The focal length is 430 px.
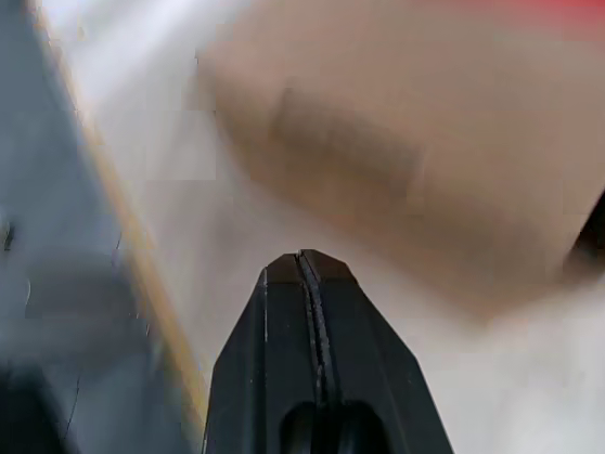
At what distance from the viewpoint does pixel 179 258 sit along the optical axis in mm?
155

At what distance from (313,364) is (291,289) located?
16mm

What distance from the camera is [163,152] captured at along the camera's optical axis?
0.606 feet

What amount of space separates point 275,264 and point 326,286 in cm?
1.4

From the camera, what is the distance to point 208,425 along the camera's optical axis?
2.19 inches

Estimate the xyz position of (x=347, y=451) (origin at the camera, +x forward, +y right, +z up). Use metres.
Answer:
(0.058, 0.006, -0.030)

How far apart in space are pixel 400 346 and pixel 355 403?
0.047 feet

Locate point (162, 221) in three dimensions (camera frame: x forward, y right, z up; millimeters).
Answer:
(163, -54, 2)

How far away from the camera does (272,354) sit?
0.200 feet

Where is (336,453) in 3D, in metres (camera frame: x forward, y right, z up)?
(0.058, 0.005, -0.031)

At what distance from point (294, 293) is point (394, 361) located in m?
0.019

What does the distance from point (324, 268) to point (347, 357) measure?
0.021 m

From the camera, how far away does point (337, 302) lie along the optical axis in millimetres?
69

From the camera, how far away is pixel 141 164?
7.26 inches

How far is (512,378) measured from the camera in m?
0.119

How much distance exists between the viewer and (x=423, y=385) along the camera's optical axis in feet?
0.204

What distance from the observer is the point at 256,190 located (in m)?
0.153
